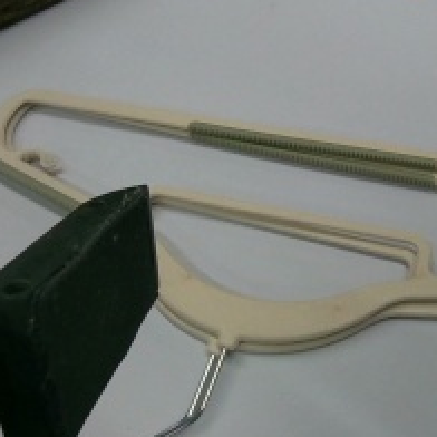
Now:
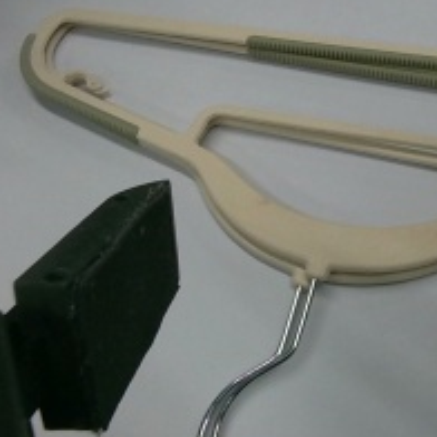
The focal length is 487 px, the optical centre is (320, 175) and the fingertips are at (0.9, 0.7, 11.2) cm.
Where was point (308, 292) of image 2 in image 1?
[219, 360]
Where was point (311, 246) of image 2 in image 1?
[224, 318]
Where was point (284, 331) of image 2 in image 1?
[195, 395]
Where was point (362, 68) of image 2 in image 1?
[288, 154]
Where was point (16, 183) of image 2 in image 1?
out of view
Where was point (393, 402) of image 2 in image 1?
out of view
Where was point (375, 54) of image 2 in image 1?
[300, 142]
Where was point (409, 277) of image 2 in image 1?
[308, 347]
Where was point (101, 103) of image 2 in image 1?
[50, 180]
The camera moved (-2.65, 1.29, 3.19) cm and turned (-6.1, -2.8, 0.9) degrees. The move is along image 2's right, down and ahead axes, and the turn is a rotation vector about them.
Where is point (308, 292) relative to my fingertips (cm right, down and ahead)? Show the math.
Same point in image 1: (219, 360)
Lens distortion: small
Without the rotation = (219, 360) rotated by (6.1, 2.8, -0.9) degrees = (249, 303)
Parallax in x = 249 - 308 = -59 px
Pixels from centre = 249 - 320 = -71 px
Depth = (focal length · move right - pixels from centre · move ahead) / parallax = (487 · (-2.65) - (-71) · 3.19) / (-59) = (-1290.55 - (-226.49)) / (-59) = -1064.06 / (-59) = 18.0 cm
Right of the camera = (x - centre x) · depth / focal length = (308 - 320) · 18.0 / 487 = -0.4 cm
Down from the camera = (y - centre y) · depth / focal length = (292 - 175) · 18.0 / 487 = 4.3 cm
From the fingertips = (right, down, depth) - fingertips = (-0.4, 4.3, 18.0) - (0.9, 0.7, 11.2) = (-1.3, 3.6, 6.8) cm
Between the fingers? no
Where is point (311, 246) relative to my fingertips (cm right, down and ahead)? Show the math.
Same point in image 1: (224, 318)
Lens distortion: small
Without the rotation = (224, 318) rotated by (6.1, 2.8, -0.9) degrees = (252, 264)
Parallax in x = 252 - 311 = -59 px
Pixels from centre = 252 - 320 = -68 px
Depth = (focal length · move right - pixels from centre · move ahead) / parallax = (487 · (-2.65) - (-68) · 3.19) / (-59) = (-1290.55 - (-216.92)) / (-59) = -1073.63 / (-59) = 18.2 cm
Right of the camera = (x - centre x) · depth / focal length = (311 - 320) · 18.2 / 487 = -0.3 cm
Down from the camera = (y - centre y) · depth / focal length = (246 - 175) · 18.2 / 487 = 2.7 cm
From the fingertips = (right, down, depth) - fingertips = (-0.3, 2.7, 18.2) - (0.9, 0.7, 11.2) = (-1.2, 2.0, 7.0) cm
Between the fingers? no
